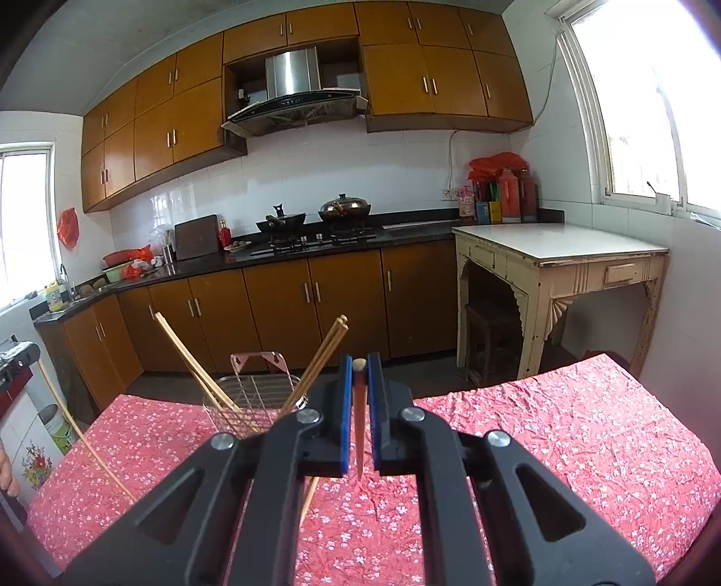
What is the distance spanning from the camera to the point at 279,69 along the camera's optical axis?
4.060ft

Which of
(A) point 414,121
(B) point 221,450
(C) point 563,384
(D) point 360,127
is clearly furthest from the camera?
(D) point 360,127

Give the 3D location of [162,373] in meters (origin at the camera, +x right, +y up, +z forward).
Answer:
(-1.496, -0.603, 1.656)

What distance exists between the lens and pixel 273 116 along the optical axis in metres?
1.321

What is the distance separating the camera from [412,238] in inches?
53.47

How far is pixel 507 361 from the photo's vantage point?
49.73 inches

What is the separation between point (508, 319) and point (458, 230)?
1.566 feet

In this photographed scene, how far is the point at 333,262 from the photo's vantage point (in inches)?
54.58

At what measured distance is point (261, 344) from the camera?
1535 millimetres

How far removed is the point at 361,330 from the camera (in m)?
1.515

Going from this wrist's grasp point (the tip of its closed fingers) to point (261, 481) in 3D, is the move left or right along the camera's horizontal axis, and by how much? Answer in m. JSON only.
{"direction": "left", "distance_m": 0.024}

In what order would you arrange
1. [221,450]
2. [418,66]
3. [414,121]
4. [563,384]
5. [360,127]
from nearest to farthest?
[221,450], [563,384], [418,66], [414,121], [360,127]

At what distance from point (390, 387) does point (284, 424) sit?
41 millimetres

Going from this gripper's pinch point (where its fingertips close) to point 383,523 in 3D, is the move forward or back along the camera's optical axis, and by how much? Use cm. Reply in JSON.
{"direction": "forward", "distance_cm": 11.2}

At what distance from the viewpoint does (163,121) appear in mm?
1237

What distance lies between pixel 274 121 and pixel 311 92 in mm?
364

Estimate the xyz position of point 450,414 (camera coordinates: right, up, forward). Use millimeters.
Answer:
(149, -197, 410)

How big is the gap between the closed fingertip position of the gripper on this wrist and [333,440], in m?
0.058

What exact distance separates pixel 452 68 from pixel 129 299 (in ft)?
8.483

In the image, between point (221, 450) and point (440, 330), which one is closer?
point (221, 450)

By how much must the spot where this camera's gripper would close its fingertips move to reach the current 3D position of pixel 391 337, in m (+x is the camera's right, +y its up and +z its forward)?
(0.179, -0.205, 1.407)

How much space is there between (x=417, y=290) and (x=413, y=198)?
0.749 meters

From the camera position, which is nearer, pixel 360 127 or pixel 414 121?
pixel 414 121

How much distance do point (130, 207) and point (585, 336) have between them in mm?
3552

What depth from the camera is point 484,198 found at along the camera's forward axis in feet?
5.528

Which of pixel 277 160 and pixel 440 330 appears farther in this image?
pixel 277 160

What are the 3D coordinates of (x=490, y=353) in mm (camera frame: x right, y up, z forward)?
(554, -251, 1069)
